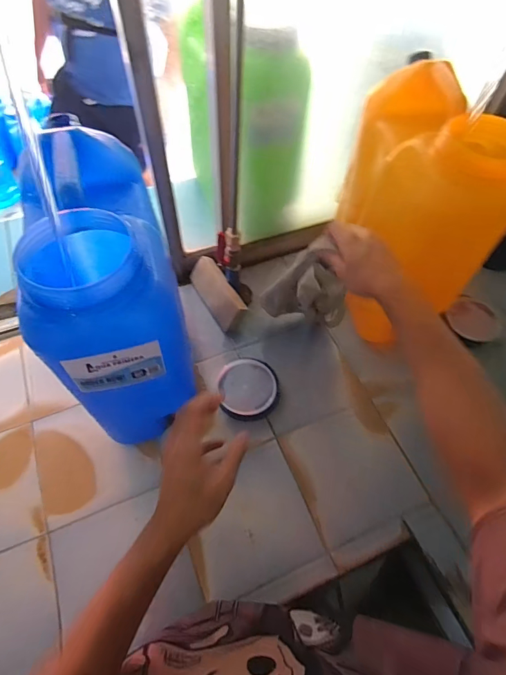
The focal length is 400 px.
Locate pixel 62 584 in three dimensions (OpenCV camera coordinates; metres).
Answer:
(-0.280, 0.362, 0.581)

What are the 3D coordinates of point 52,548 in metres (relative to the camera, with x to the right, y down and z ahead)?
(-0.309, 0.325, 0.610)

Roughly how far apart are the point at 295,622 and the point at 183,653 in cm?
13.2

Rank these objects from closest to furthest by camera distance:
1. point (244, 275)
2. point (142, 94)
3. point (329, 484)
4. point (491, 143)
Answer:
point (491, 143) < point (142, 94) < point (329, 484) < point (244, 275)

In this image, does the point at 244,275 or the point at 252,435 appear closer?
the point at 252,435

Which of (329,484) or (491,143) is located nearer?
(491,143)

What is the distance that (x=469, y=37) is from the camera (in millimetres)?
761

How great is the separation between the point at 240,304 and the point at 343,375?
0.25 meters

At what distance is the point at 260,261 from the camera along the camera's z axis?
88.9cm

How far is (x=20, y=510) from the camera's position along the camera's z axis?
0.64 m

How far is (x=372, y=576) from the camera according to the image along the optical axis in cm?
127.0

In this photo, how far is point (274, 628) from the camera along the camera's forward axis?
0.47m

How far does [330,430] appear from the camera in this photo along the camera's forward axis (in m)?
0.72

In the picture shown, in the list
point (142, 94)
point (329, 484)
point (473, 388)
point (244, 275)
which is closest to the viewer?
point (473, 388)

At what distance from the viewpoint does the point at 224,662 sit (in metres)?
0.40

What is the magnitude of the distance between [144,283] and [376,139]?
47.6cm

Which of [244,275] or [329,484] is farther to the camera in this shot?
[244,275]

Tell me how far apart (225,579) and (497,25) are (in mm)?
1074

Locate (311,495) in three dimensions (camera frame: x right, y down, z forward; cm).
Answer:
(9.9, 26.9, 67.2)

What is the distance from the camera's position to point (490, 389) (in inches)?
15.19

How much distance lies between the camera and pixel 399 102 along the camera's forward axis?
0.62 metres

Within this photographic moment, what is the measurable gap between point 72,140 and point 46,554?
0.59 metres

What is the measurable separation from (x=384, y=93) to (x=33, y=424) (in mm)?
826
